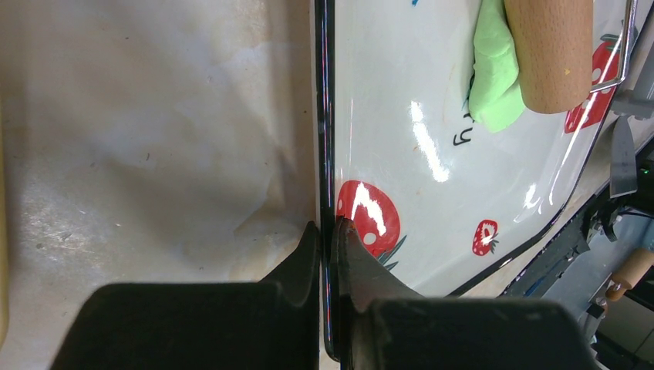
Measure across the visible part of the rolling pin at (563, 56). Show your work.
True size ≈ 3.3 cm
Edge pixels: (517, 56), (591, 56)
Apparent size = 591 − 517 = 74 px
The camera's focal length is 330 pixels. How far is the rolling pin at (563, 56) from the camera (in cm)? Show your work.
Depth = focal length × true size / apparent size = 330 × 3.3 / 74 = 14.7 cm
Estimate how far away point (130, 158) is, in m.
0.099
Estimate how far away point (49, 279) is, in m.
0.101
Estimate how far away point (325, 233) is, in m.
0.134
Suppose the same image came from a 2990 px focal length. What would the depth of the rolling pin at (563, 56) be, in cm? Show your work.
Depth = focal length × true size / apparent size = 2990 × 3.3 / 74 = 133.3 cm
